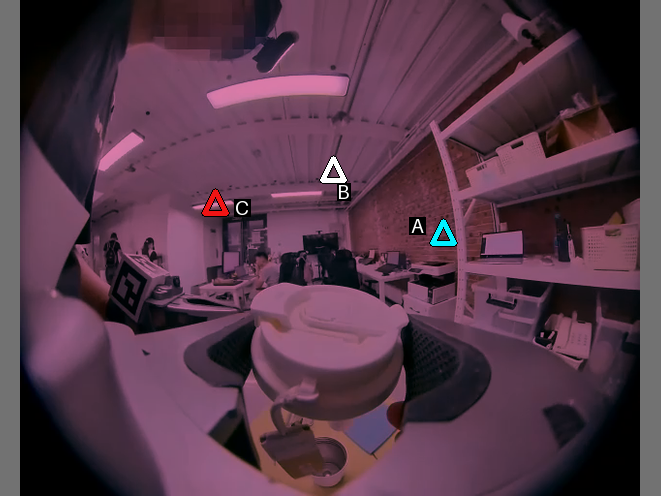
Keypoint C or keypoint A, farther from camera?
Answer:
Keypoint C.
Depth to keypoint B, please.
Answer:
3.03 m.
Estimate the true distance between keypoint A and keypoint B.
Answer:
2.53 m.
